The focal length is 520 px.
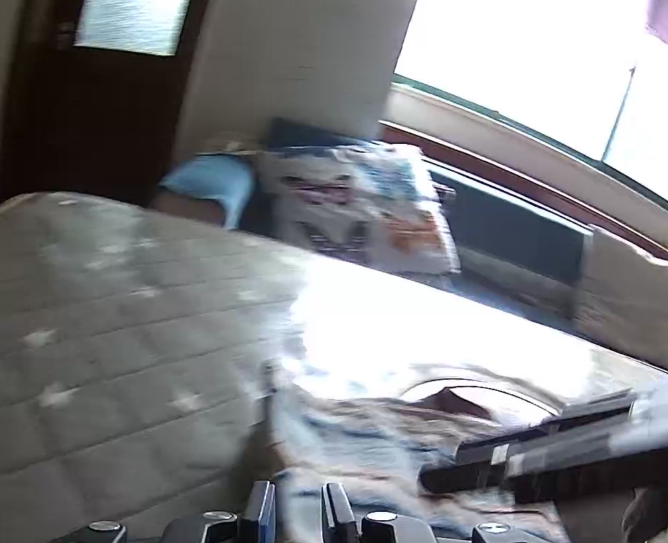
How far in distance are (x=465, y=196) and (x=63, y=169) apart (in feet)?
5.776

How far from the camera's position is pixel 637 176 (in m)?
2.804

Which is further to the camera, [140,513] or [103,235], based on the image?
[103,235]

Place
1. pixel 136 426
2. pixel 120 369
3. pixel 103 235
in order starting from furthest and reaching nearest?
pixel 103 235 > pixel 120 369 > pixel 136 426

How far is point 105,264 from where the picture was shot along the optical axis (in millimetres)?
464

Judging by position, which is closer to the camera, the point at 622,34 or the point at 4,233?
the point at 4,233

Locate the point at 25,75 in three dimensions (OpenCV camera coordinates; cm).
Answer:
(-134.2, -95.7, 191.1)

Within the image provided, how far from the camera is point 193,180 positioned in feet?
4.377

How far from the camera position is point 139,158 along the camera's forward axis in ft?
6.992

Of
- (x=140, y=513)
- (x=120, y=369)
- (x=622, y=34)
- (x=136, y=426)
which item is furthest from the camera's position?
(x=622, y=34)

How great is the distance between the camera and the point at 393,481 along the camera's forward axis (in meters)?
0.261

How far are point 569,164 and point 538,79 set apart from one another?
514mm

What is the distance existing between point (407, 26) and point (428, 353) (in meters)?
1.773

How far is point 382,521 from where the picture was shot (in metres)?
0.096

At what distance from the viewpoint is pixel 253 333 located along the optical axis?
42.7 centimetres

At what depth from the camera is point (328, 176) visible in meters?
1.649

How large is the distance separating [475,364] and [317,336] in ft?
0.563

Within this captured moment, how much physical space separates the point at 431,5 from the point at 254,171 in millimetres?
1611

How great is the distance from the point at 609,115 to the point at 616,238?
1187mm

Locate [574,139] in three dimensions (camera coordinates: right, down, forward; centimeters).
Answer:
(140.4, -82.7, 274.2)

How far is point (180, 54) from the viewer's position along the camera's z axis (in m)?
1.903

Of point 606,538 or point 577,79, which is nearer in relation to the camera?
point 606,538

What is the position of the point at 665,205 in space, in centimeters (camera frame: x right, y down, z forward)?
(214.2, -53.1, 283.5)
